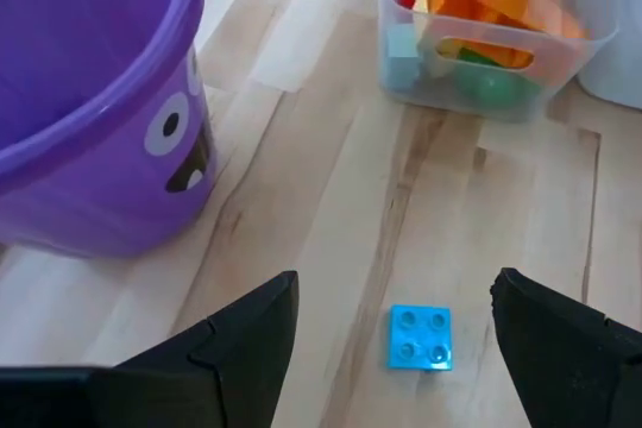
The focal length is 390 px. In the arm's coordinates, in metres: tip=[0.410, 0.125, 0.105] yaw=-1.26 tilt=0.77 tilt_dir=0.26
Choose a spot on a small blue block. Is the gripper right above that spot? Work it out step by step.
Small blue block: pixel (421, 322)
Going straight down, the gripper lands at: (370, 337)
Offset right in the image ~ 0.026 m
Offset up in the image ~ 0.005 m
Image right, in the arm's axes = (cos(yaw), sin(yaw)) = (cos(-1.26), sin(-1.26)) = (0.306, -0.952)
Image up, in the arm's axes = (-sin(yaw), cos(yaw)) = (0.952, 0.306)
Move = offset right * image right + offset up * image up = 0.026 * (0.306, -0.952) + 0.005 * (0.952, 0.306) = (0.013, -0.023) m
Target = tip + move = (0.410, 0.125) + (0.013, -0.023) = (0.423, 0.102) m
Length of the move = sqrt(0.013**2 + (-0.023)**2) = 0.026 m
Lined up (within 0.02 m)? 0.026 >= 0.02, so no
